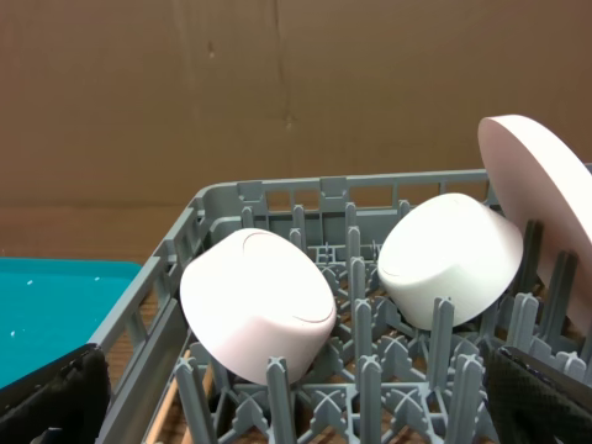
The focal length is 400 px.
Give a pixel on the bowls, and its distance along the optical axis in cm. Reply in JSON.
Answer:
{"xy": [258, 302], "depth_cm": 24.6}

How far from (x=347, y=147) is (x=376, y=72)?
109 millimetres

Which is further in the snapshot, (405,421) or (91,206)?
(91,206)

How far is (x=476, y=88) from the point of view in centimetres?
51.2

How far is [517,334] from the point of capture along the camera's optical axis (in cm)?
26.0

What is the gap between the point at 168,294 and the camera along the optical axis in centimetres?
33.0

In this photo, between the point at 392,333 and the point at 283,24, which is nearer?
the point at 392,333

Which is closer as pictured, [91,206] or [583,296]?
[583,296]

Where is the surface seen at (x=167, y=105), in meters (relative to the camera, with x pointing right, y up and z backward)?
(-0.195, 0.176, -0.604)

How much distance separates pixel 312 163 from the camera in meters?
0.599

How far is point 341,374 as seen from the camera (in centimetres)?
31.0

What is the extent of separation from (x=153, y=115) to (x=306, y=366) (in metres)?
0.487

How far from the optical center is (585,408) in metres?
0.064

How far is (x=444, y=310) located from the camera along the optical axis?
0.253 meters

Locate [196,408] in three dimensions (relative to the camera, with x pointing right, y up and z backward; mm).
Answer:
(-58, -110, -235)

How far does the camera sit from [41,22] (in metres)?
0.587

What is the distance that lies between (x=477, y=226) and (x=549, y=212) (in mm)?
53

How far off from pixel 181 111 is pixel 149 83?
6.1cm
